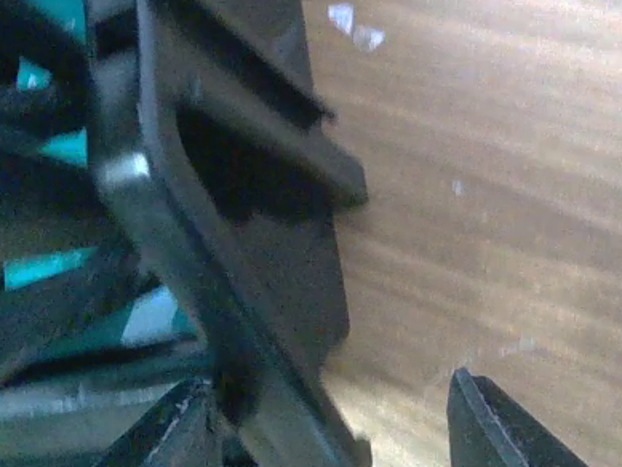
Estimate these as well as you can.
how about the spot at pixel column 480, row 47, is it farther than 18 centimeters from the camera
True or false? false
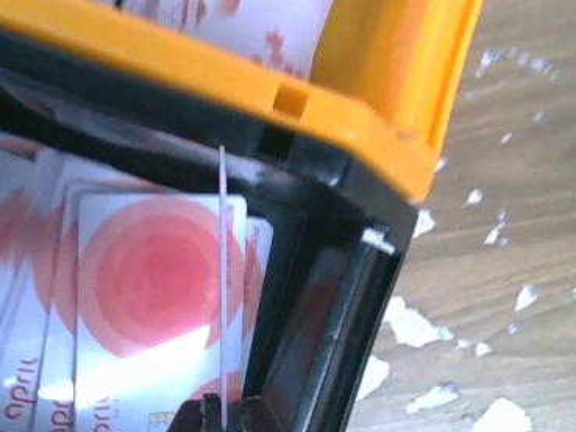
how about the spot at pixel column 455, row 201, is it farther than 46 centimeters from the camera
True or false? false
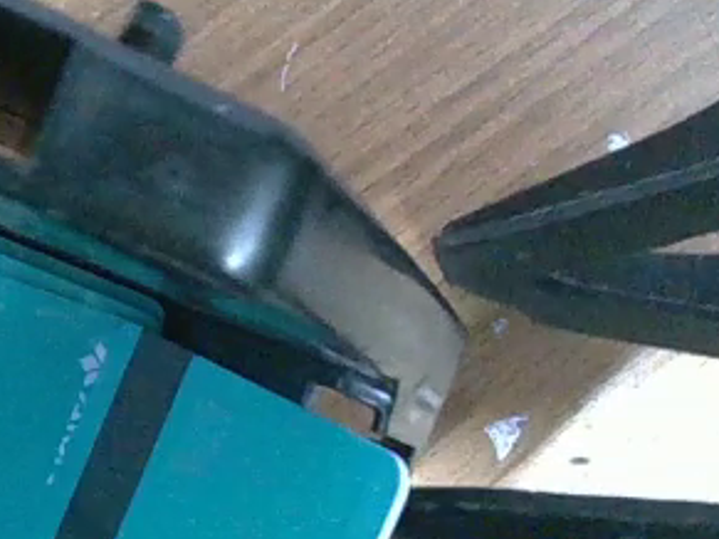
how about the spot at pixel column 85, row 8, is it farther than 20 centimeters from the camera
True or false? false
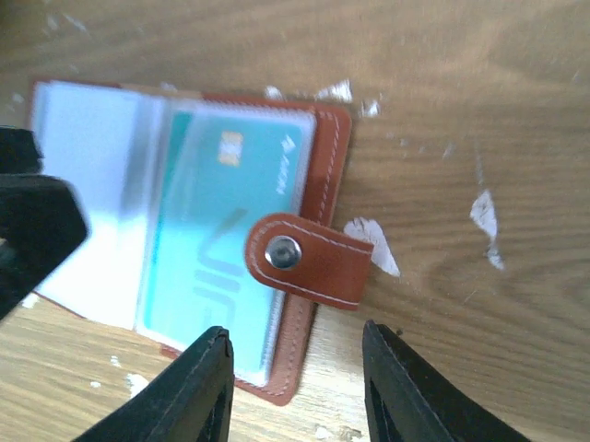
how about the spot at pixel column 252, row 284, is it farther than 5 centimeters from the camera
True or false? true
